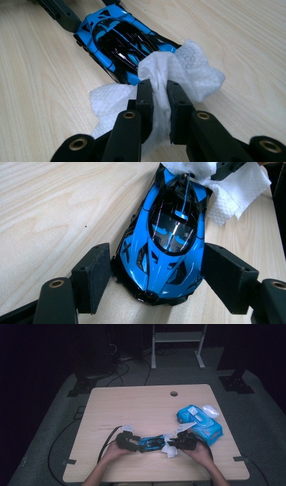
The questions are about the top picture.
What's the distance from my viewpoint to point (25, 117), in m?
around 0.154 metres
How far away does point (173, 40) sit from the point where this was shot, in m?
around 0.174 metres
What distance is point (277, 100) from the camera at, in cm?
around 13.2 centimetres
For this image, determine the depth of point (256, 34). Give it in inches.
around 6.4 inches
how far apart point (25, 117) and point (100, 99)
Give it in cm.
around 10.7 centimetres
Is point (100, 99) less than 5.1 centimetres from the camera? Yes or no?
no
